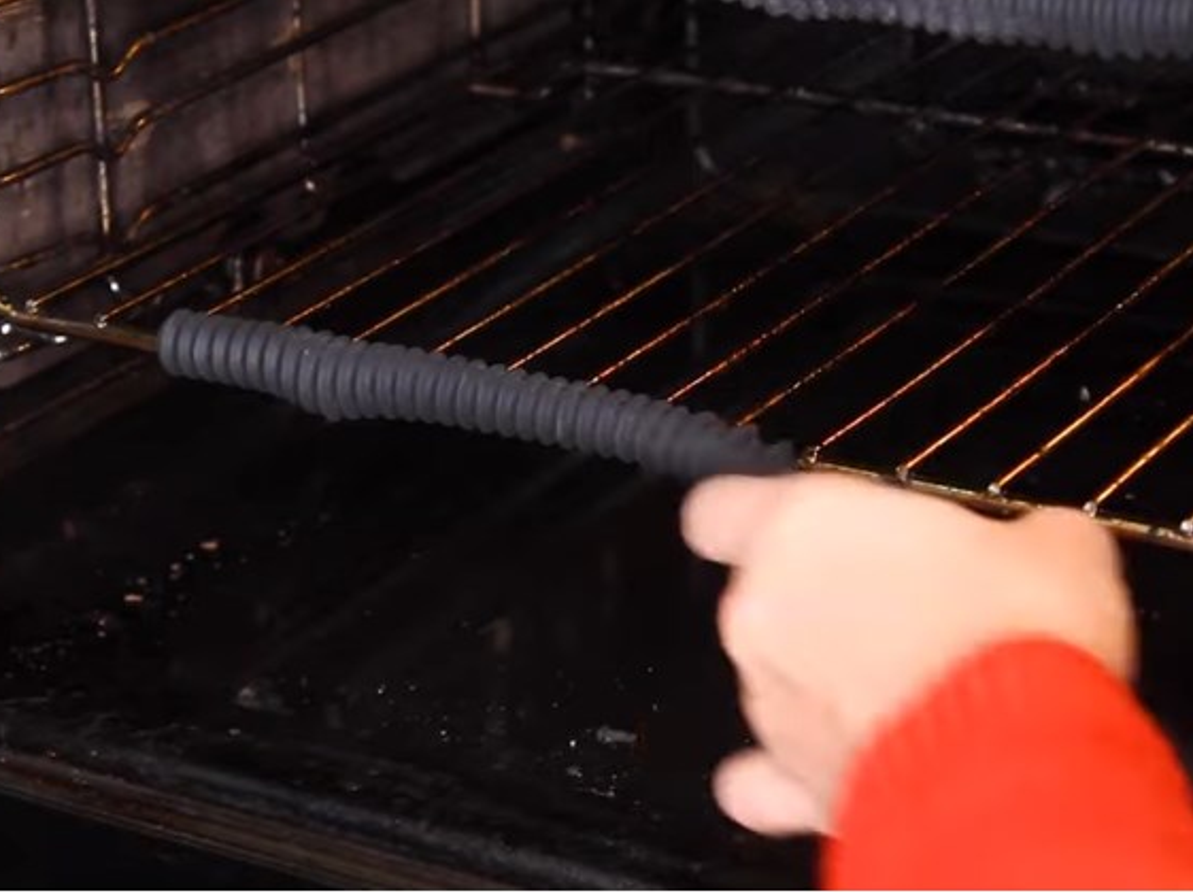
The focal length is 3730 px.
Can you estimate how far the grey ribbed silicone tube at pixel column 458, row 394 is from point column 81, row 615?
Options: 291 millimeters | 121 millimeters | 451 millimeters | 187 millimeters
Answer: 187 millimeters
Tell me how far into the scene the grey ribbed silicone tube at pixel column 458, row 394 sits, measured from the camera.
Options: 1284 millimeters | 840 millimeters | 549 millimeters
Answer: 840 millimeters
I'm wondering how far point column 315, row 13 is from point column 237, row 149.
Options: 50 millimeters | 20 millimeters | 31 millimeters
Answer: 50 millimeters
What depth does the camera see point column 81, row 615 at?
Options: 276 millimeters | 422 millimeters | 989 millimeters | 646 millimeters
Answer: 989 millimeters
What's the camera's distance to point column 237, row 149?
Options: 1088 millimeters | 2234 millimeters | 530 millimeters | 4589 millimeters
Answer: 1088 millimeters
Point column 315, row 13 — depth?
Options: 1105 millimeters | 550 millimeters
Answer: 1105 millimeters
